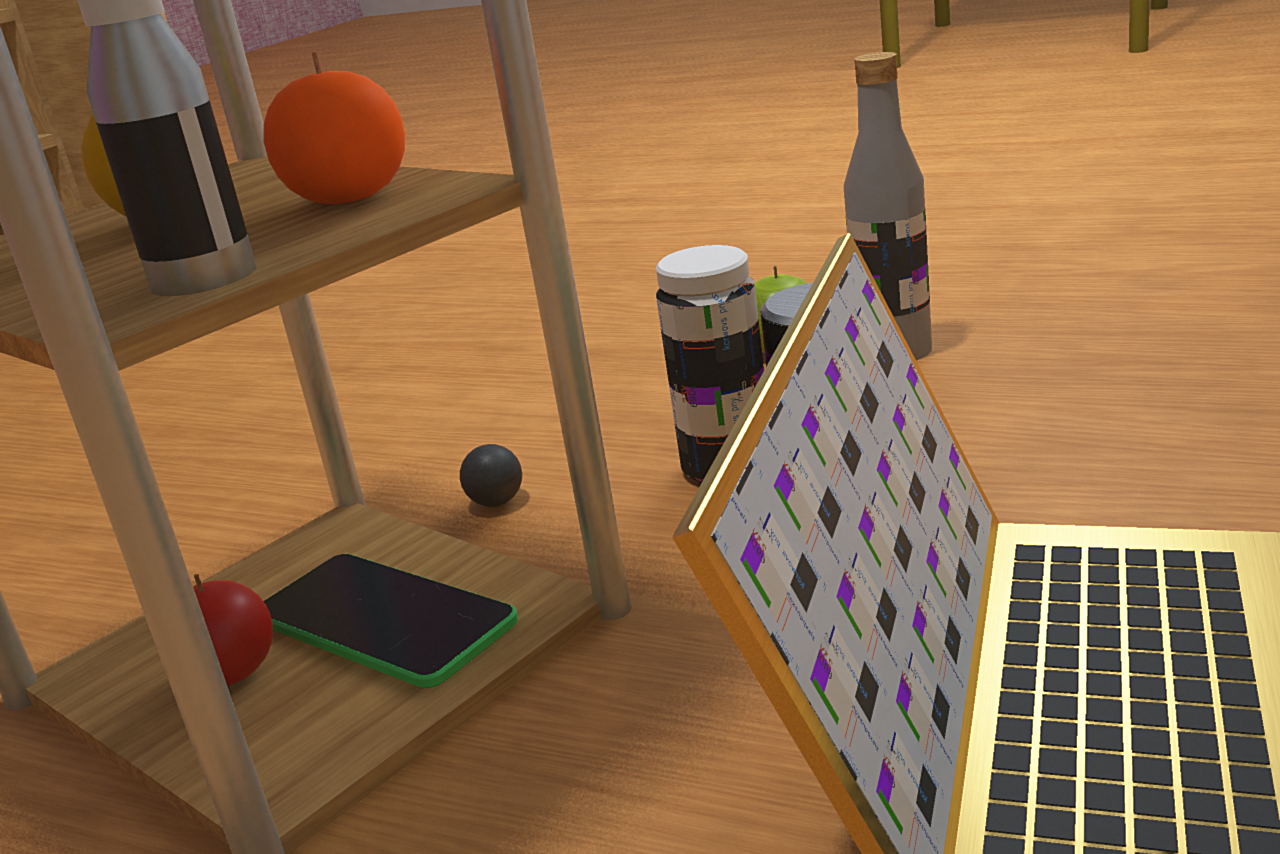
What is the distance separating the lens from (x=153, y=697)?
69.5 cm

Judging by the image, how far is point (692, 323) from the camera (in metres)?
0.792

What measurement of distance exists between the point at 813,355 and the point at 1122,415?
380 mm

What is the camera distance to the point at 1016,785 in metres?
0.536

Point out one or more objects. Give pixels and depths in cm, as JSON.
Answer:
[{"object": "bottle", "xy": [164, 150], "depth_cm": 49.6}]

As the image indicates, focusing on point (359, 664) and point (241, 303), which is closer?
point (241, 303)

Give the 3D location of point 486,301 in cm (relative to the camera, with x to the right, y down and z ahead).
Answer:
(-15.5, -12.7, 127.6)

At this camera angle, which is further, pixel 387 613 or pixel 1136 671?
pixel 387 613

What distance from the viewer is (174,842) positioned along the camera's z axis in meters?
0.600

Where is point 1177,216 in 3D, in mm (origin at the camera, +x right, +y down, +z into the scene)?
(514, -201, 1207)

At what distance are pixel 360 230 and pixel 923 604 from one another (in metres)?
0.308

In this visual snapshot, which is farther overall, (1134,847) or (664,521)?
(664,521)

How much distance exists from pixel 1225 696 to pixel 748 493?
0.266 metres

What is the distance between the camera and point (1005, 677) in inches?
23.71

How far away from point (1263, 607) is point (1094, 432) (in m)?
0.231

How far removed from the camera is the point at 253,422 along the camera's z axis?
1070 mm

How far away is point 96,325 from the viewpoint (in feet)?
1.509

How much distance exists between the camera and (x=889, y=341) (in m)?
0.673
